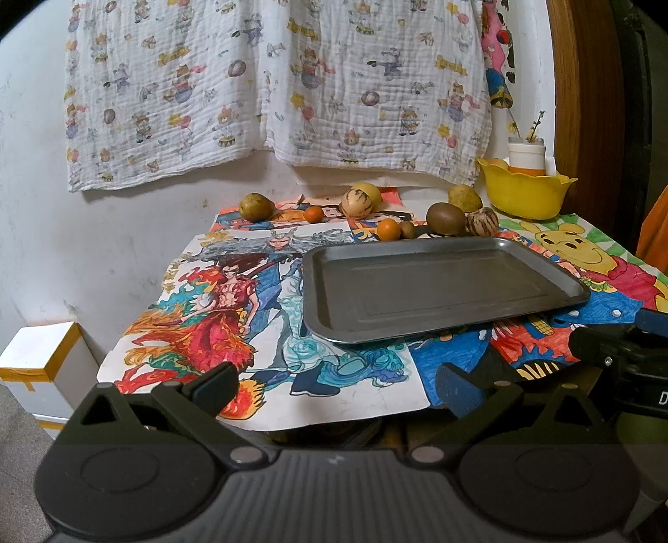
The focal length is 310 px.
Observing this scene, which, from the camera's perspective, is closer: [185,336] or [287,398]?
[287,398]

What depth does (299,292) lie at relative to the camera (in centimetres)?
32.7

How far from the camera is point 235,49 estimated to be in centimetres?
42.6

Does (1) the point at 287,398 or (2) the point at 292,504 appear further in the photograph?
(1) the point at 287,398

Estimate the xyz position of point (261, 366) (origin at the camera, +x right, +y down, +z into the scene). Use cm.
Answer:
(-5.9, 6.0, 23.1)

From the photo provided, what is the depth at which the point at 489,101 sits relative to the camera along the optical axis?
1.764ft

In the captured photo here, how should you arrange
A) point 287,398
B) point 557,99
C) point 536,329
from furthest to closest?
point 557,99 > point 536,329 > point 287,398

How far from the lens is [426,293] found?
313 millimetres

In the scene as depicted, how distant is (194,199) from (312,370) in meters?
0.539

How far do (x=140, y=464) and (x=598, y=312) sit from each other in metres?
0.365

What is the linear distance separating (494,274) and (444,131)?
1.225 feet

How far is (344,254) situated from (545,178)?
393 mm

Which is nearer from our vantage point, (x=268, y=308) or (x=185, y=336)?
(x=185, y=336)

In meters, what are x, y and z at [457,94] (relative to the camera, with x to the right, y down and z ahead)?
(0.247, -0.400, 0.507)

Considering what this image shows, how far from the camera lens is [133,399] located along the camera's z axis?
0.080m

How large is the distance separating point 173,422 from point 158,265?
71.0 cm

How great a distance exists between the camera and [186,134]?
51.5 centimetres

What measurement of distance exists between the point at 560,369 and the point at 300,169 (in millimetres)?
543

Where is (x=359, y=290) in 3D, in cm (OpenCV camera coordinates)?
(2.4, 0.1, 32.3)

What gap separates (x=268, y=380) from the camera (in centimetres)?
21.3

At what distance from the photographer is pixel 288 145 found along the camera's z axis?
1.650ft

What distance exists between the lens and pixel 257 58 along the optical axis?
455 millimetres

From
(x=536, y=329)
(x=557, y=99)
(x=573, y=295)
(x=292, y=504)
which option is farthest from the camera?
(x=557, y=99)
